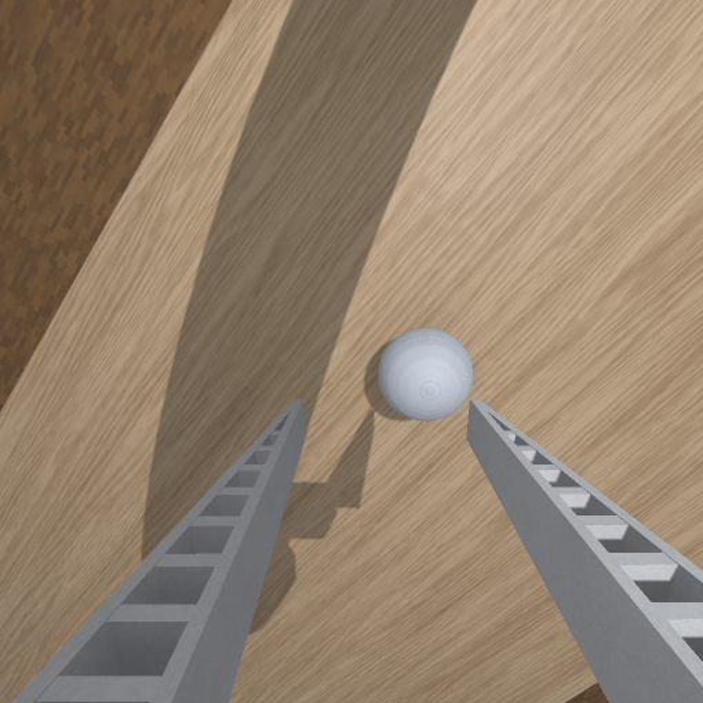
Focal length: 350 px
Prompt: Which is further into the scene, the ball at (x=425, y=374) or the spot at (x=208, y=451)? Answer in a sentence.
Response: Of the ball at (x=425, y=374) and the spot at (x=208, y=451), the one with the larger depth is the spot at (x=208, y=451).

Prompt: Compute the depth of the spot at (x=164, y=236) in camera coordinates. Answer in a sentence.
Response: Judging by eye, the spot at (x=164, y=236) is 27.5 cm from the camera.

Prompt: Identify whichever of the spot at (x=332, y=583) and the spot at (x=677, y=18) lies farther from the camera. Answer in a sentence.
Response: Of the two, the spot at (x=332, y=583) and the spot at (x=677, y=18), the farther is the spot at (x=332, y=583).

